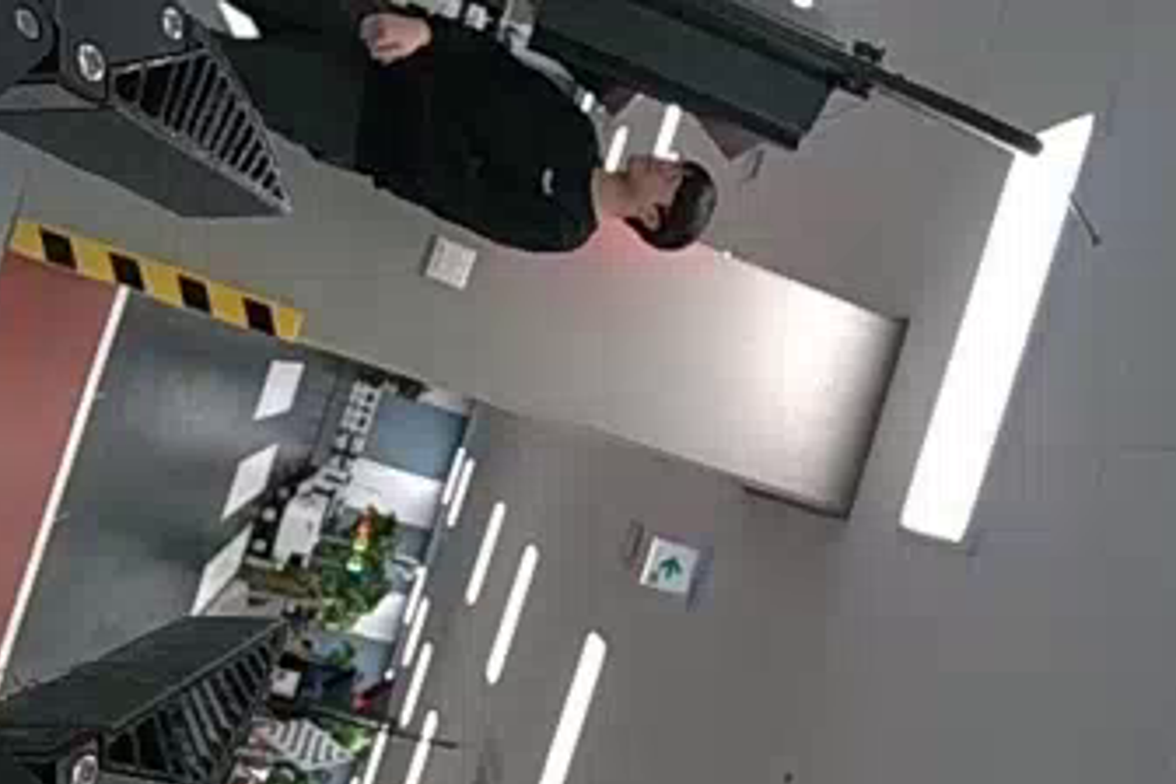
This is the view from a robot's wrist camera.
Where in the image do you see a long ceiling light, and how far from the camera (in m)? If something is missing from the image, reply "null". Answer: (999, 334), 2.12 metres
